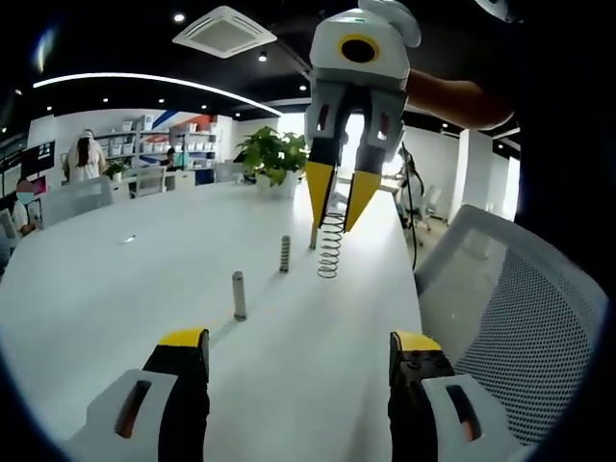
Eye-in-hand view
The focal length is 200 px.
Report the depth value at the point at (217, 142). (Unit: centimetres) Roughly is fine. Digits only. 554
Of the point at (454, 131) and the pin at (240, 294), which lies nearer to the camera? pin at (240, 294)
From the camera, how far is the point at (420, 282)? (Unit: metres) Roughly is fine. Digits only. 0.33
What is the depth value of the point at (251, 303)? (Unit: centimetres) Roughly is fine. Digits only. 24
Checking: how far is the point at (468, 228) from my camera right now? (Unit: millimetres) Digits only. 264
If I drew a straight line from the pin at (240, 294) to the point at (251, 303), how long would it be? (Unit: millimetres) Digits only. 48
